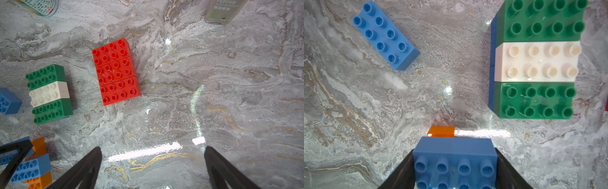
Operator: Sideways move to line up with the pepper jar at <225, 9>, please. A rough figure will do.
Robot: I'd say 11 centimetres right.
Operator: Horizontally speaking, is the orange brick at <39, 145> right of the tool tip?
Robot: no
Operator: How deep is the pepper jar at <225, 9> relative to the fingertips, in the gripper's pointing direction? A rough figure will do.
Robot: Looks like 13 centimetres.
